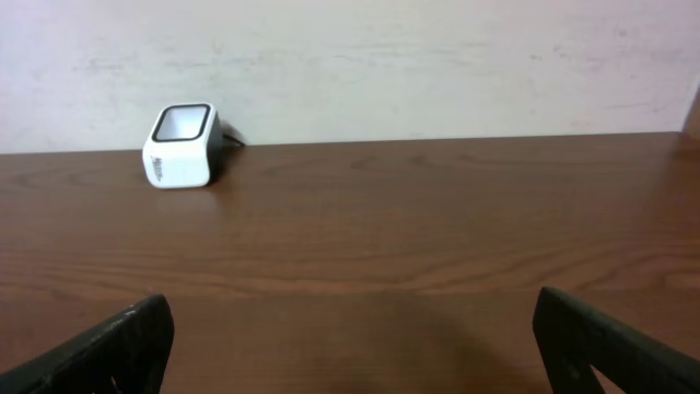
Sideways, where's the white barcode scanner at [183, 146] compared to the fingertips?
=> 22.1 cm to the left
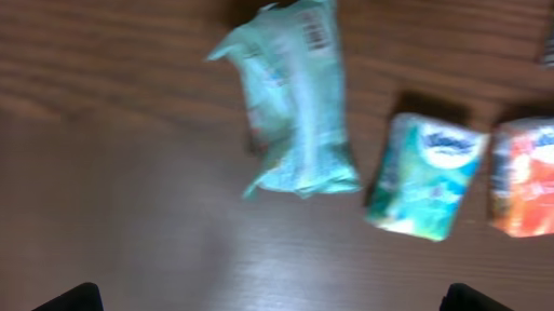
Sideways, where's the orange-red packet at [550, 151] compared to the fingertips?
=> 17.3 cm to the right
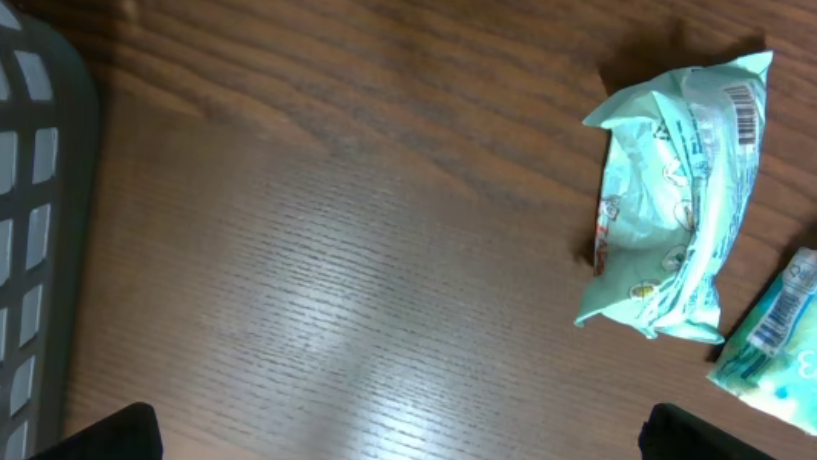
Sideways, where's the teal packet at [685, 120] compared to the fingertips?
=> 10.7 cm to the right
